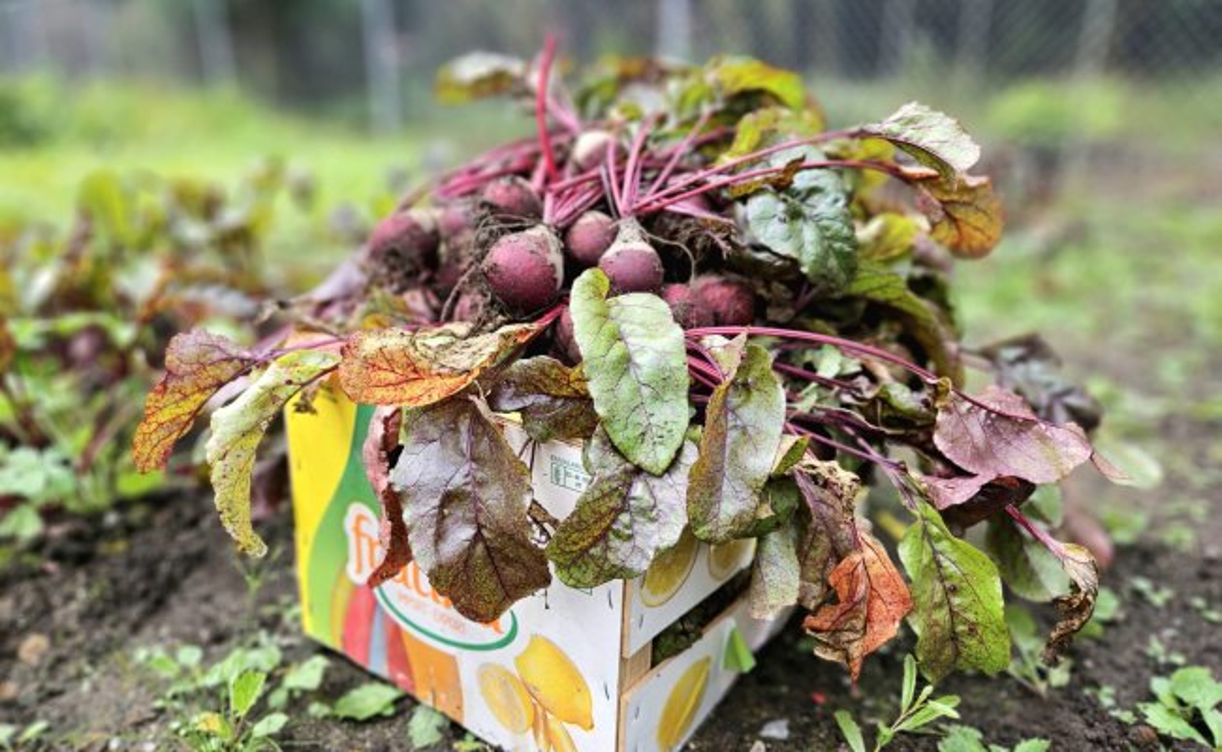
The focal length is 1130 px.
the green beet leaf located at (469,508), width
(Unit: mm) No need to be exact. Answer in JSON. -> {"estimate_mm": 86}
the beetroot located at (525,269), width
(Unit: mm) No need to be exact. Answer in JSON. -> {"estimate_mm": 60}
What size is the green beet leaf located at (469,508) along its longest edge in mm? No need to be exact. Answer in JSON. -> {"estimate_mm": 150}
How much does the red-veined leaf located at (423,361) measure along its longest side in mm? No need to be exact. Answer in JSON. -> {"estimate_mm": 139}
